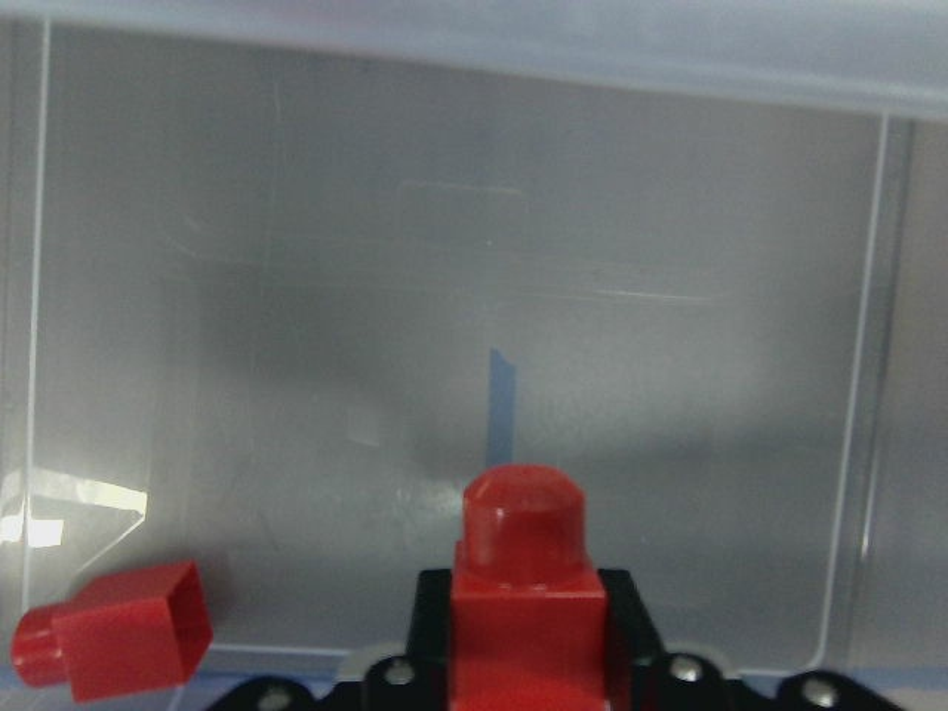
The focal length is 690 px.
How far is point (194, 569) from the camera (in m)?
0.24
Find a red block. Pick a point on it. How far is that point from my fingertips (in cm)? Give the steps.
Where the fingertips would meet: at (530, 604), depth: about 16.0 cm
Red block: at (528, 596), depth: about 15.3 cm
Forward = object depth - fingertip depth = 15.3 - 16.0 = -0.7 cm
Right of the fingertips: about -0.1 cm
Down from the fingertips: about -0.5 cm
Straight-line distance = sqrt(forward^2 + right^2 + down^2) = sqrt((-0.7)^2 + (-0.1)^2 + (-0.5)^2) = 0.9 cm
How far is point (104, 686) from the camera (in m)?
0.22
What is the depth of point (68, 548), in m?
0.25
